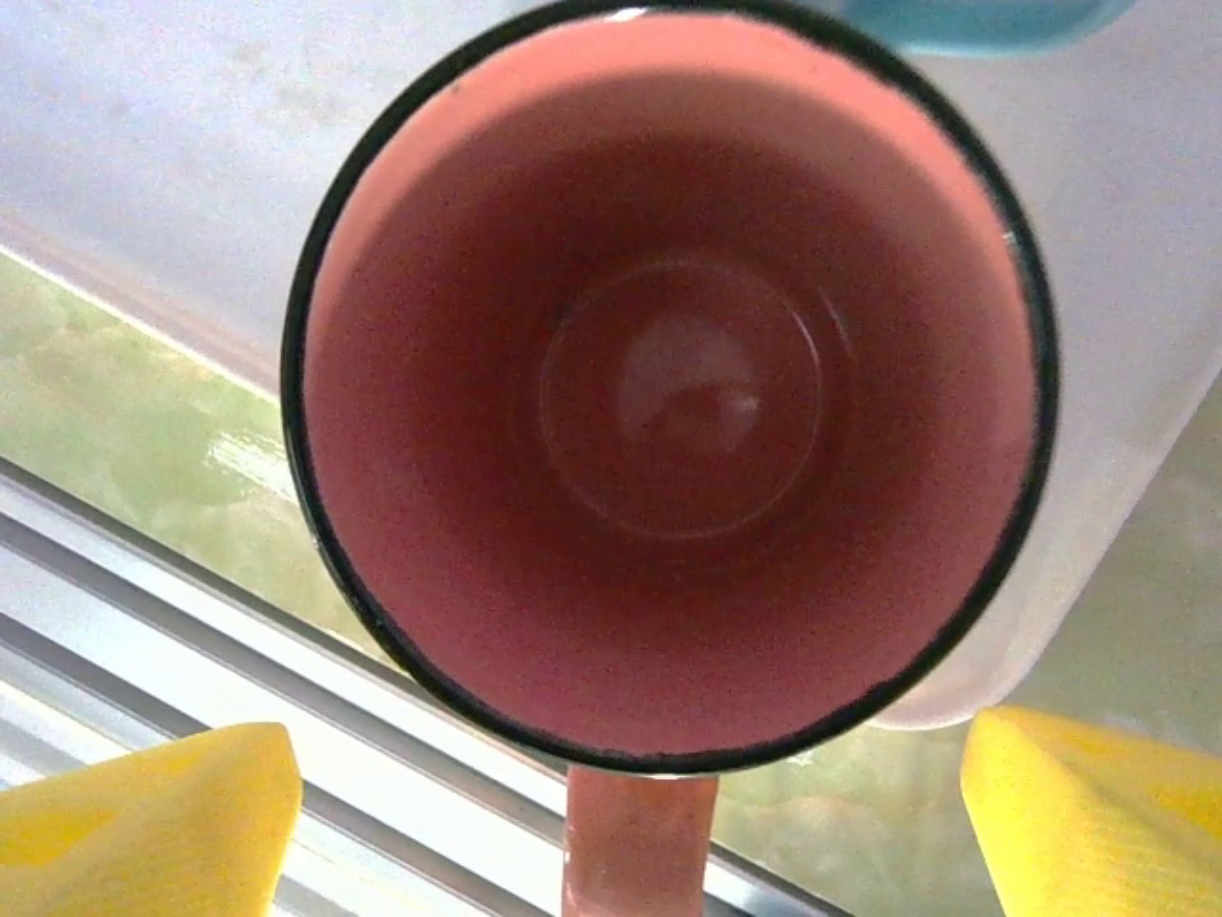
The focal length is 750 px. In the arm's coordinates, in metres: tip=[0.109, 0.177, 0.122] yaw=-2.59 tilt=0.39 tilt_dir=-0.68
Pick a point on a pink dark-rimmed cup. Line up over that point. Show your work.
Pink dark-rimmed cup: pixel (669, 381)
Going straight down, the gripper lands at: (630, 751)
Error right in the picture ≈ -0.002 m
Error up in the picture ≈ 0.050 m
Picture right, in the arm's axes = (cos(yaw), sin(yaw)) = (cos(-2.59), sin(-2.59)) = (-0.852, -0.524)
Picture up, in the arm's axes = (-sin(yaw), cos(yaw)) = (0.524, -0.852)
Move = error right × picture right + error up × picture up = -0.002 × (-0.852, -0.524) + 0.050 × (0.524, -0.852) = (0.028, -0.042) m
New position = tip + move = (0.109, 0.177) + (0.028, -0.042) = (0.137, 0.135) m
Length of the move = √(0.028² + (-0.042)²) = 0.050 m
Lined up before moving (within 0.02 m)? 0.050 ≥ 0.02, so no
